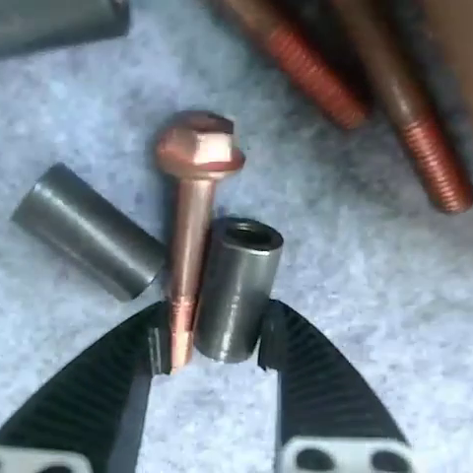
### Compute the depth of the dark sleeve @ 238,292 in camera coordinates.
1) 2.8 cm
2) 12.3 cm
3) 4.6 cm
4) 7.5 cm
2

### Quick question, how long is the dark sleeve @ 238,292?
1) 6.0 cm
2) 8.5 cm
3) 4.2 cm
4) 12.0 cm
3

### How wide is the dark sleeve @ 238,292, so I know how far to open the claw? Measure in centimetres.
2.0 cm

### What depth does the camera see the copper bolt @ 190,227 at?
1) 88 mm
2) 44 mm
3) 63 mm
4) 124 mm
4

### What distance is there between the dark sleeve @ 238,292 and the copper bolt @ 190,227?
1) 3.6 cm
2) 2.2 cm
2

